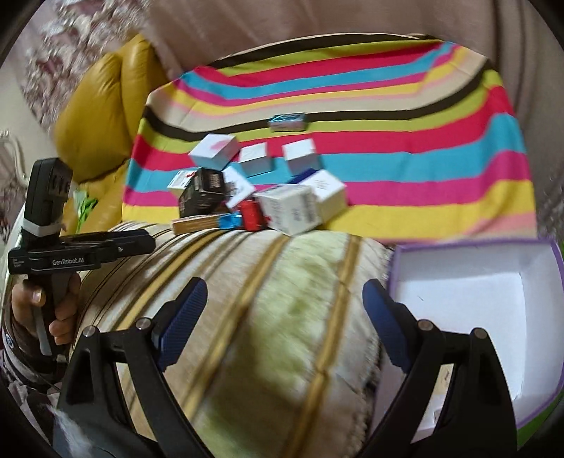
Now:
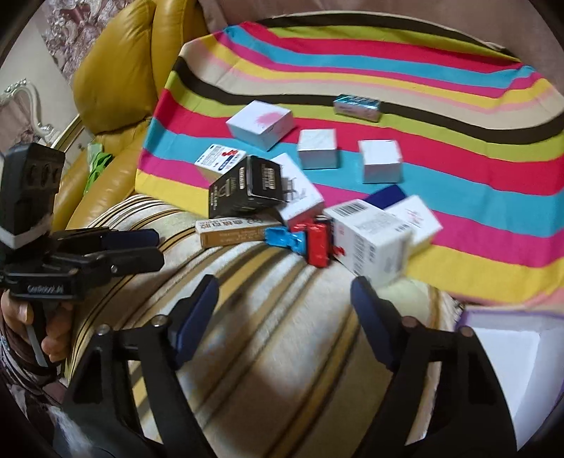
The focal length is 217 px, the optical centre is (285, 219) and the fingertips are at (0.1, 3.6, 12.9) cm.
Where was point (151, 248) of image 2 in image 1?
[145, 235]
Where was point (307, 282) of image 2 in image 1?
[243, 238]
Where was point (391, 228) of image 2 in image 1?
[294, 190]
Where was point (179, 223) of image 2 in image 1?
[160, 228]
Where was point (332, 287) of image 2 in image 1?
[259, 237]
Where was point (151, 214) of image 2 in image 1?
[138, 227]
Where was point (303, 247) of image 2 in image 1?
[241, 221]
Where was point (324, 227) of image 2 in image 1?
[251, 202]
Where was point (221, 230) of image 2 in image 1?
[186, 221]
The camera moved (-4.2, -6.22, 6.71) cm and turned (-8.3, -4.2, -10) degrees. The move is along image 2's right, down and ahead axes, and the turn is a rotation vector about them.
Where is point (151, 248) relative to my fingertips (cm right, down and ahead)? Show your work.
Match in image 1: (145, 235)
Lens distortion: too large to triangulate
Depth by eye: about 12.9 cm
Right of the camera: about -9.3 cm
Down from the camera: about 2.1 cm
From the fingertips = (right, down, depth) - fingertips = (-9.3, 2.1, 12.9) - (0.1, 3.6, 12.9) = (-9.4, -1.5, 0.0) cm
Between the fingers? no
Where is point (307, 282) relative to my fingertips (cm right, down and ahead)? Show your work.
Match in image 1: (243, 238)
Lens distortion: small
Corrected for the turn = (243, 238) rotated by (8.3, 4.2, 10) degrees = (259, 200)
Shift in y = 200 - 282 = -82 px
Pixels from centre = 200 - 219 = -19 px
Depth = (focal length * move down - pixels from centre * move ahead) / shift = (217 * (-6.22) - (-19) * 6.71) / (-82) = (-1349.74 - (-127.49)) / (-82) = -1222.25 / (-82) = 14.9 cm
Right of the camera = (x - centre x) * depth / focal length = (307 - 285) * 14.9 / 217 = 1.5 cm
Down from the camera = (y - centre y) * depth / focal length = (282 - 219) * 14.9 / 217 = 4.3 cm
From the fingertips = (right, down, depth) - fingertips = (1.5, 4.3, 14.9) - (0.1, 3.6, 12.9) = (1.4, 0.7, 2.0) cm
Between the fingers? no
